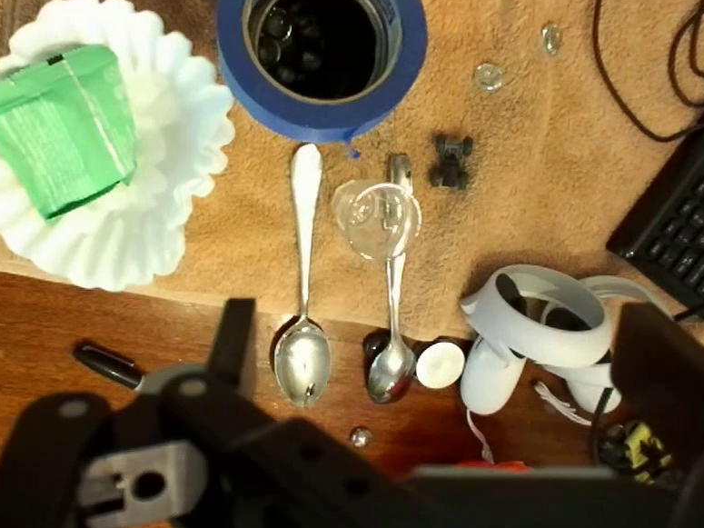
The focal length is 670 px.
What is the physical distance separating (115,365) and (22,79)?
21.0 centimetres

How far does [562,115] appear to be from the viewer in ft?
1.649

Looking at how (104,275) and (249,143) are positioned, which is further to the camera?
(249,143)

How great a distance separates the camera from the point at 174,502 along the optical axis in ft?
0.374

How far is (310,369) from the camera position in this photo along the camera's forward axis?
50.8 centimetres

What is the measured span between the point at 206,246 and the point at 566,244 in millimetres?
283

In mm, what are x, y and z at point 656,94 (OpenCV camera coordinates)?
(225, -126, 510)

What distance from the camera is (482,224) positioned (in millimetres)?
494

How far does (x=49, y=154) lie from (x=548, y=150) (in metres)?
0.349

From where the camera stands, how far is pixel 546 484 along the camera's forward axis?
0.320 feet

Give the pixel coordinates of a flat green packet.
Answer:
[61,126]

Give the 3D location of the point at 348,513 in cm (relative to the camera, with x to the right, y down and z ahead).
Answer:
(-0.1, 3.0, 8.1)

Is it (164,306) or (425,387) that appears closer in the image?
(164,306)

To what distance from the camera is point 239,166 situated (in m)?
0.445

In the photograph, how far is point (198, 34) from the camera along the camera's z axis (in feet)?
1.315

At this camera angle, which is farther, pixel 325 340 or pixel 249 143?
pixel 325 340

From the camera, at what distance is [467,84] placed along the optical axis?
0.470 meters

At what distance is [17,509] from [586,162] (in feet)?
1.649
